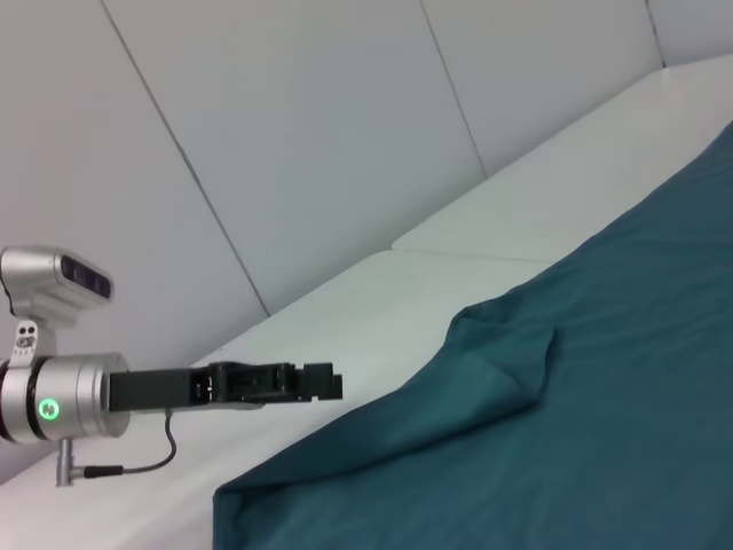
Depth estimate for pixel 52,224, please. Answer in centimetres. 78.7
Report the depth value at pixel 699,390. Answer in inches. 15.6
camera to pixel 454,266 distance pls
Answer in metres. 0.747
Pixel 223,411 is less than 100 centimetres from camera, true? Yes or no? Yes.
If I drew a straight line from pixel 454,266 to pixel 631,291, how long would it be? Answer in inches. 9.6
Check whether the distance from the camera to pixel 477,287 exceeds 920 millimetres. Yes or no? No.
